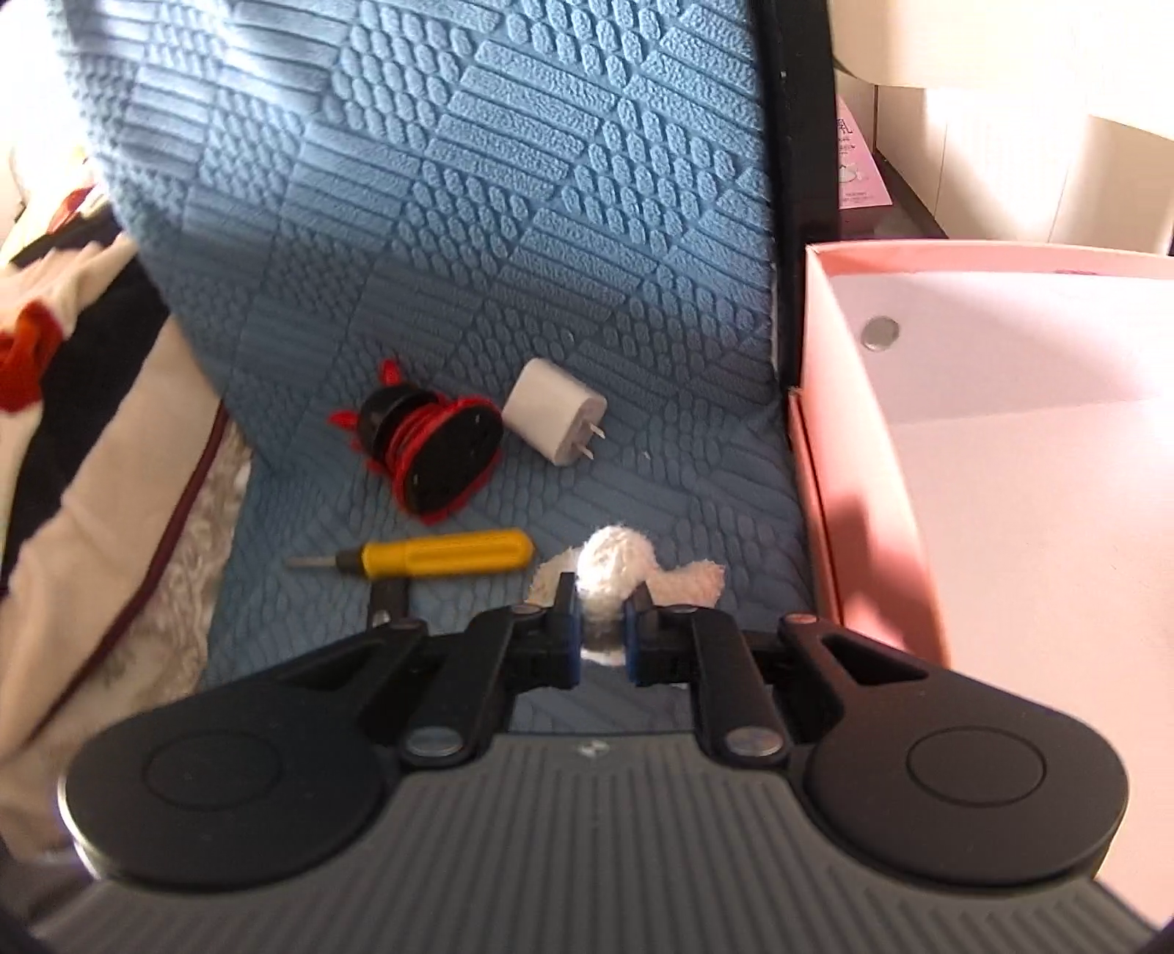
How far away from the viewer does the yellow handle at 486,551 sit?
Somewhere near 271 mm.
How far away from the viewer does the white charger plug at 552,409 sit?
Somewhere near 294 mm.
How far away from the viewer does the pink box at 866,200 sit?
Somewhere near 916 mm.
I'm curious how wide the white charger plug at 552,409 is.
The white charger plug at 552,409: about 51 mm.
